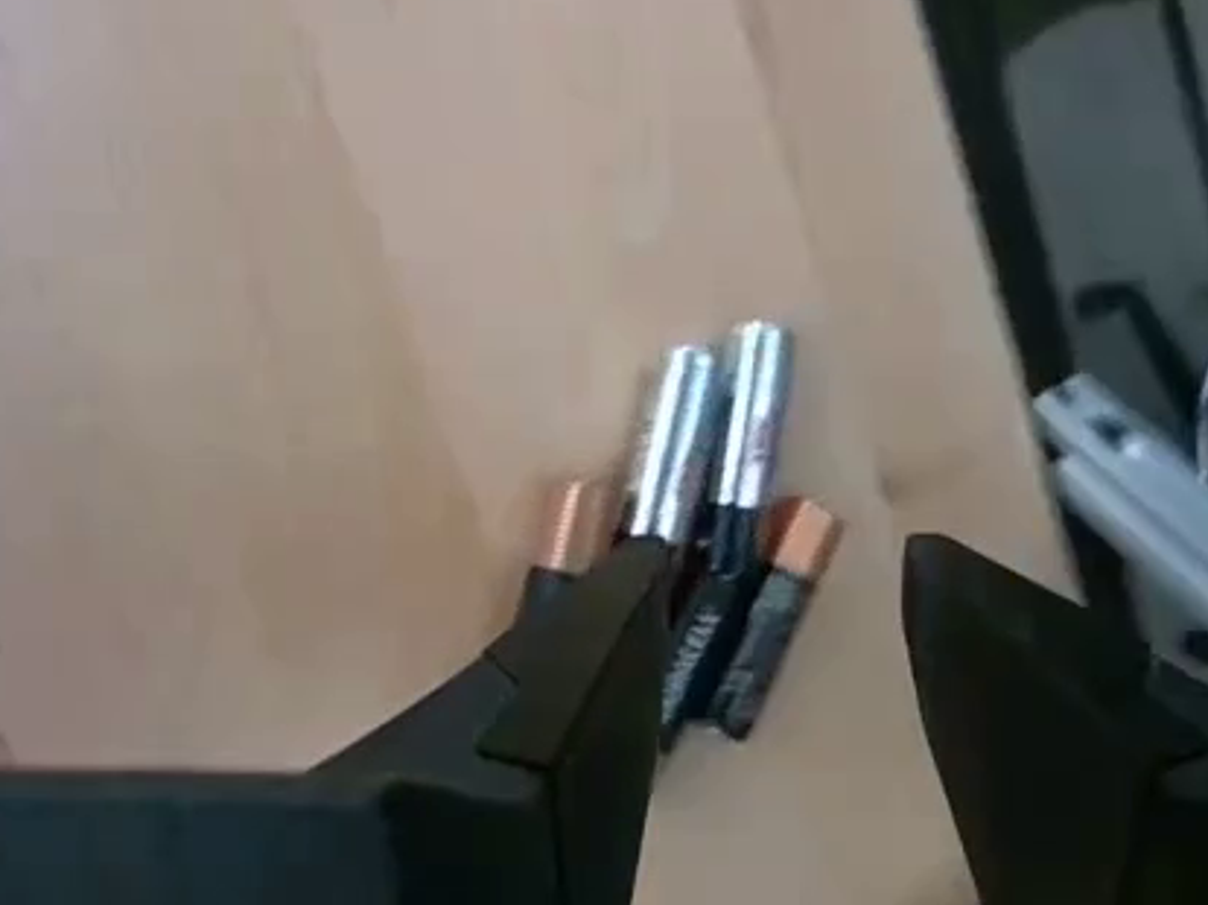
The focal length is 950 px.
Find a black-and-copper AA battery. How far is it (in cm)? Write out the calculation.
Pixel: (806, 538)
Edges: (734, 737), (816, 506)
Span in pixels = sqrt((816 - 734)**2 + (737 - 506)**2) = 245 px
Actual span ~ 4.7 cm
Distance = focal length * actual span / span in pixels = 950 * 4.7 / 245 = 18.2 cm
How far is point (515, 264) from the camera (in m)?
0.17
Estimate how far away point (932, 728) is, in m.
0.10
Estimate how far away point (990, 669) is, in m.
0.08
